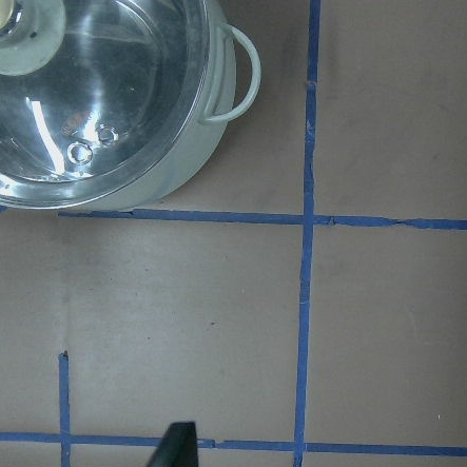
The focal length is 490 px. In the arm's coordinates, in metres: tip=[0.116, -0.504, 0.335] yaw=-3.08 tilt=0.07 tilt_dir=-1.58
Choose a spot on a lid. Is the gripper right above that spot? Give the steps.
Lid: at (83, 95)
Spot straight below the gripper: (318, 296)
Gap right in the image ≈ -0.208 m
Gap up in the image ≈ 0.192 m
Image right, in the arm's axes = (cos(yaw), sin(yaw)) = (cos(-3.08), sin(-3.08)) = (-0.998, -0.062)
Image up, in the arm's axes = (-sin(yaw), cos(yaw)) = (0.062, -0.998)
Move = gap right × image right + gap up × image up = -0.208 × (-0.998, -0.062) + 0.192 × (0.062, -0.998) = (0.219, -0.179) m
Goal = tip + move = (0.116, -0.504) + (0.219, -0.179) = (0.335, -0.683) m
Length of the move = √(0.219² + (-0.179)²) = 0.283 m
Lined up (within 0.02 m)? 0.283 ≥ 0.02, so no
